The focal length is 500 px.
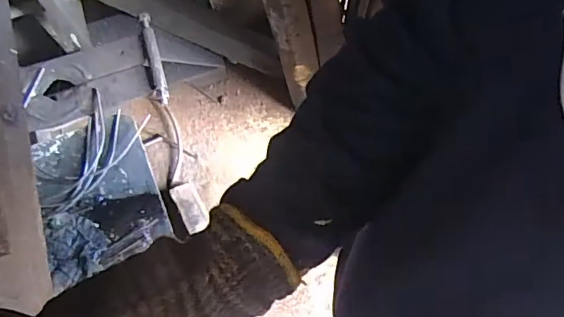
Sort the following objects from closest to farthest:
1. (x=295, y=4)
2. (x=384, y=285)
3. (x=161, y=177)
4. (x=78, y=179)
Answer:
(x=384, y=285)
(x=78, y=179)
(x=295, y=4)
(x=161, y=177)

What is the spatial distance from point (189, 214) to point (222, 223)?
958mm

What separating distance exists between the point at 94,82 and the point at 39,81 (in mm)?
109

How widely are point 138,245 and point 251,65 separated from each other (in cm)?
62.4

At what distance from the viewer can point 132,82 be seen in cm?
97.2

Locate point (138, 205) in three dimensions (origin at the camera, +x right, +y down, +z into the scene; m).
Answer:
(-0.268, 0.087, 0.915)

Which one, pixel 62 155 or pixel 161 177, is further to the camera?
pixel 161 177

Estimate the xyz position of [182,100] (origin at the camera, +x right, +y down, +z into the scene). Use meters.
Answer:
(-0.278, -0.161, 1.366)

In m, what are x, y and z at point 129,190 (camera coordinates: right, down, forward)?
(-0.286, 0.059, 0.923)

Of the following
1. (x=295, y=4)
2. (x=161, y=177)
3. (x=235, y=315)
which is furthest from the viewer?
(x=161, y=177)

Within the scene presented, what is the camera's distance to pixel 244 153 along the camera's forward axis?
135.1 cm

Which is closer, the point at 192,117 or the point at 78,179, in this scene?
the point at 78,179

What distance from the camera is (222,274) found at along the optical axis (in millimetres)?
312

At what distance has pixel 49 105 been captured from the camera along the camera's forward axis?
0.96 m

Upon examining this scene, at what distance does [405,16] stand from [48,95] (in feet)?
2.80

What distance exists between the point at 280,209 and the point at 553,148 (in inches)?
6.49

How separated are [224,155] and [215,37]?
0.32m

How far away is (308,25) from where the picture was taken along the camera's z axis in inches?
43.20

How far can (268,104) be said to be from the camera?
1383 mm

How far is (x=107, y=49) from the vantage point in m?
0.95

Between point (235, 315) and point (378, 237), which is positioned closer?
point (378, 237)

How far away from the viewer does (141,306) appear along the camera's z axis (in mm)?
294

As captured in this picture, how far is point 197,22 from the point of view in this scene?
1.19 metres
